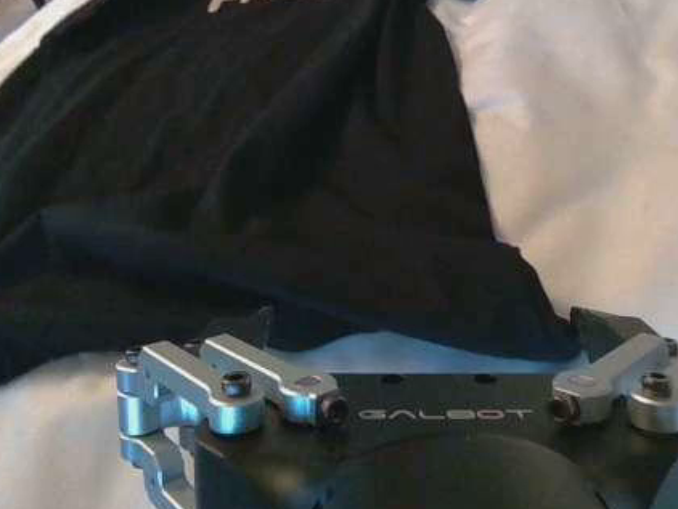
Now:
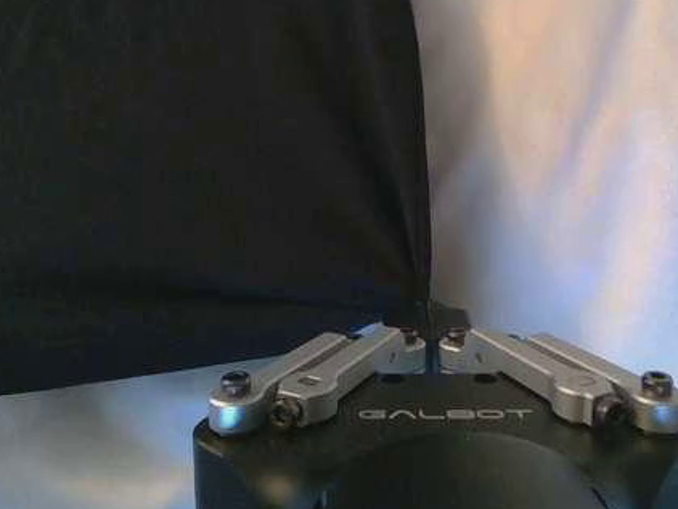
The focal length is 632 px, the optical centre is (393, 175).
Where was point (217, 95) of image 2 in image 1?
[306, 250]
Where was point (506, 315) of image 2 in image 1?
out of view
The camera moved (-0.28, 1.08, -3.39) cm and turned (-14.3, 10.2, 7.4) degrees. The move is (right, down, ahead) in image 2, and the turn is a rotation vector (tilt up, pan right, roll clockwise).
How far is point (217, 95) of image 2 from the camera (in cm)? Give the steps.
Same point in image 1: (306, 250)
Lens distortion: small
Corrected for the turn = (306, 250) rotated by (14.3, -10.2, -7.4) degrees = (188, 110)
Disparity in x = 188 − 217 = -29 px
Pixels from centre = 188 − 393 = -205 px
Depth = (focal length × move right − pixels from centre × move ahead) ÷ disparity = (632 × (-0.28) − (-205) × (-3.39)) ÷ (-29) = (-176.96 − 694.95) ÷ (-29) = -871.91 ÷ (-29) = 30.1 cm
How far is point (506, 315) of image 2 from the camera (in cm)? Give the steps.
Same point in image 1: out of view, so can't triangulate
Depth ≈ 22.9 cm
